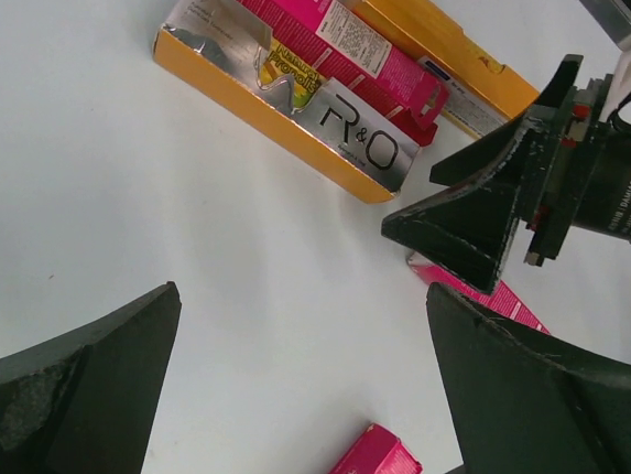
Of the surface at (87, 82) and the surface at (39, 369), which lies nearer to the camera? The surface at (39, 369)
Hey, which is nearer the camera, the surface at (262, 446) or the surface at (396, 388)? The surface at (262, 446)
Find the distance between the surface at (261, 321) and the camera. 298 millimeters
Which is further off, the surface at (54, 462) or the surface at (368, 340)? The surface at (368, 340)
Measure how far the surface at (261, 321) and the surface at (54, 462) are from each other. 223 millimeters
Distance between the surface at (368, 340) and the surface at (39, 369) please 278 millimeters
